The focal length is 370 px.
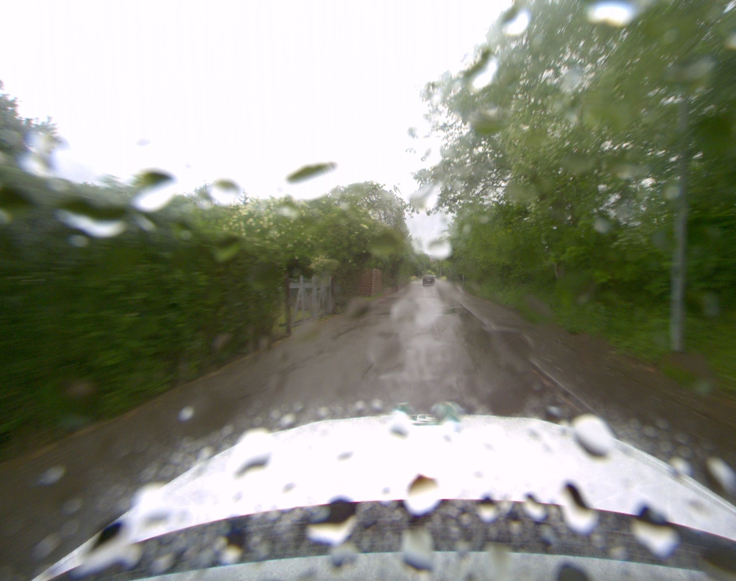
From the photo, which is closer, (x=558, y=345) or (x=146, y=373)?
(x=146, y=373)

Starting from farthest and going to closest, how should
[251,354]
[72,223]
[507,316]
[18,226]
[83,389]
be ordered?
[507,316], [251,354], [83,389], [72,223], [18,226]

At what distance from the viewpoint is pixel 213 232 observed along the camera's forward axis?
244 inches

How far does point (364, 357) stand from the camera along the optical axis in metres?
7.12

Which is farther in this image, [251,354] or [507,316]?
[507,316]

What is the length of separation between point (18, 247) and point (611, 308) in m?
8.39

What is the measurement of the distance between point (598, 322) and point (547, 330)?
1.88m

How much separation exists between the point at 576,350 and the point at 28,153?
7.57 meters

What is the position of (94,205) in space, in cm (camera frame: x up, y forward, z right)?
(86, 417, -272)

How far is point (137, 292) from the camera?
4670 mm

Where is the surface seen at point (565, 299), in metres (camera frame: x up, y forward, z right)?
(-0.26, 10.02, 5.73)

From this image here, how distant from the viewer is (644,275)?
6727mm

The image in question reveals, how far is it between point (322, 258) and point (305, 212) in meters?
4.24

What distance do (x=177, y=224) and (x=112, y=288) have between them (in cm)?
131

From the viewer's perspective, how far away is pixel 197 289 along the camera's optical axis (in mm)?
5746

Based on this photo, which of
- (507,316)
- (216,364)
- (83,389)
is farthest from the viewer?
(507,316)

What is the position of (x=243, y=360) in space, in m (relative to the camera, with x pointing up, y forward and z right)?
(-1.21, 7.04, -2.14)

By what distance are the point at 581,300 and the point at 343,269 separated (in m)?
9.01

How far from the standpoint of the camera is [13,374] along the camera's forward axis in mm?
3529

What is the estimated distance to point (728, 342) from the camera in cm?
411

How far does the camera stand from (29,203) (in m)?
3.57

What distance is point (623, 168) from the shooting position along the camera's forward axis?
5912 mm
